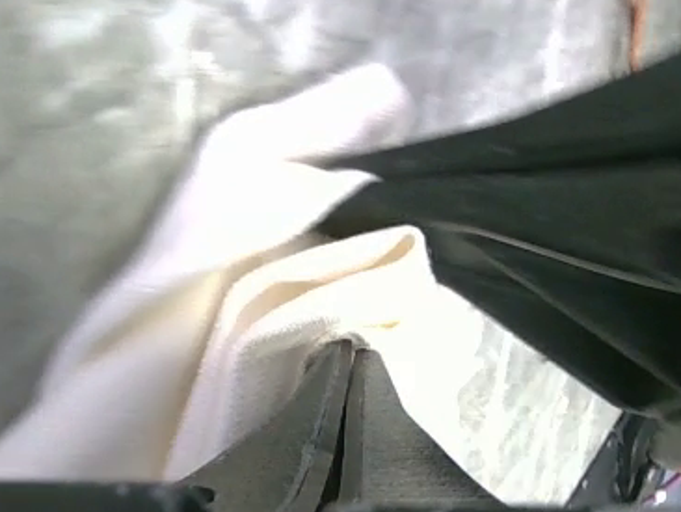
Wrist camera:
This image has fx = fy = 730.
Query: So which is further, the spot at (4, 82) or the spot at (196, 388)?
Result: the spot at (196, 388)
Query: How far does the spot at (652, 347) lie from the point of view of this shot?
Result: 0.119 m
Query: What's the depth of the spot at (553, 339) in this frame?
Result: 0.142 m
